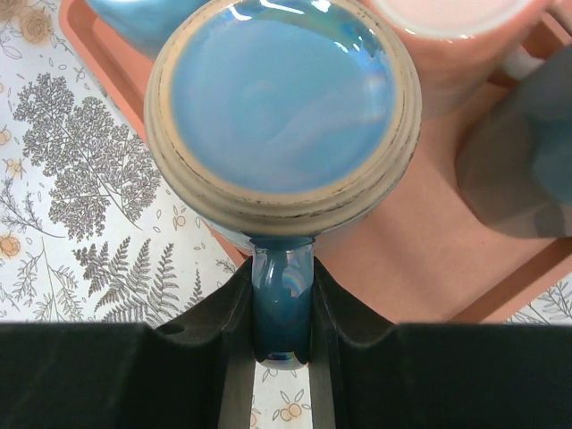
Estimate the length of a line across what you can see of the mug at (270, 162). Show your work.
True size: about 7.0 cm
Endpoints: (146, 99), (367, 212)
Size in the image = sqrt((367 - 146)^2 + (212 - 99)^2) = 248 px
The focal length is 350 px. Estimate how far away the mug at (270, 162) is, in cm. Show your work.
Depth = focal length * true size / size in the image = 350 * 7.0 / 248 = 9.9 cm
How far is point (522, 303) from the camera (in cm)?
19.2
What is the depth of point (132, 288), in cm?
27.7
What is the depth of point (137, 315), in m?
0.276
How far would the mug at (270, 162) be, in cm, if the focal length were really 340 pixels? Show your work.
Depth = focal length * true size / size in the image = 340 * 7.0 / 248 = 9.6 cm
